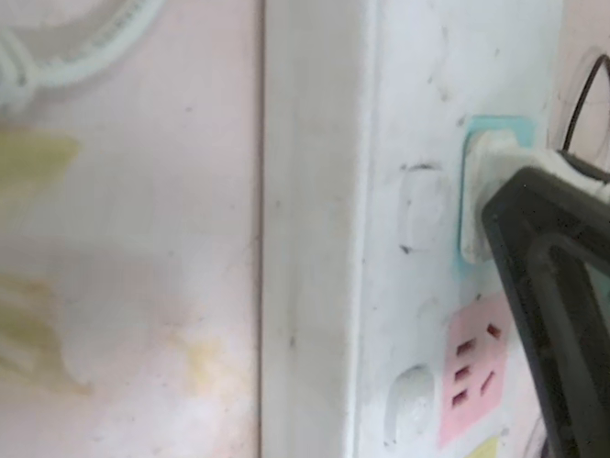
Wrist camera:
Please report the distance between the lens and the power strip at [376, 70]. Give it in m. Roughly 0.106m.
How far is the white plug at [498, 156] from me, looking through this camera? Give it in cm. About 13.2cm from the camera.
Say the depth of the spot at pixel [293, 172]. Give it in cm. That's 11.9cm.
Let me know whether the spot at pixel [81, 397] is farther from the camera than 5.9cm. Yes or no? yes
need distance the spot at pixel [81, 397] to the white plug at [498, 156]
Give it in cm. Estimated: 9.3cm.
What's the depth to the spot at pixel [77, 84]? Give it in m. The depth is 0.100m.
